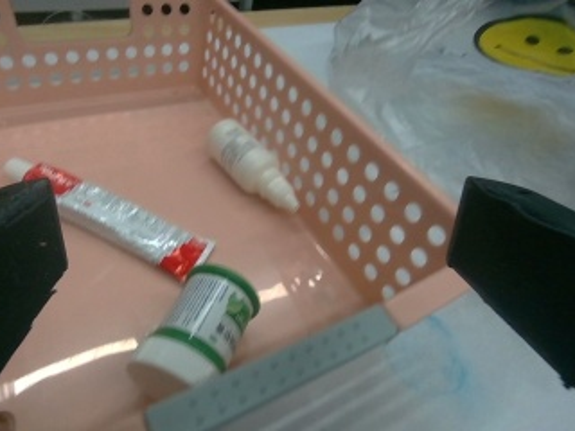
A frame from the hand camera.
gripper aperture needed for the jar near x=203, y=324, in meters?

0.032 meters.

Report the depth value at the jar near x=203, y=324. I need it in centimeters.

16.2 centimeters.

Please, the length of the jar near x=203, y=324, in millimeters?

63 millimeters.

